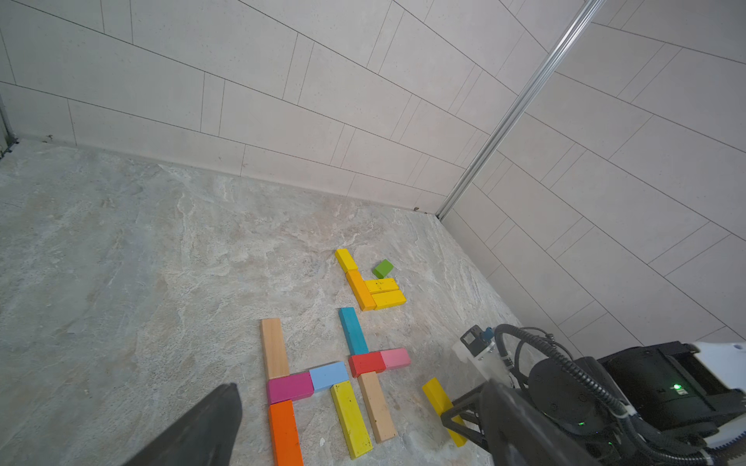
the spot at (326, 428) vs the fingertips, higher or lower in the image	Lower.
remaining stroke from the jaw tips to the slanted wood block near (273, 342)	0.22 m.
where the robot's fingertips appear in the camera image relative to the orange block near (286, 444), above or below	Above.
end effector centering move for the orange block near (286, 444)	Left 0.09 m / down 0.24 m.
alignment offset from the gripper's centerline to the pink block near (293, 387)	Left 0.09 m / down 0.23 m.
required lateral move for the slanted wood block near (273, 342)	Left.
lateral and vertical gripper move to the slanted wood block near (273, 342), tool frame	Left 0.13 m / down 0.20 m.
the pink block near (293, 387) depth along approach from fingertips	0.17 m.
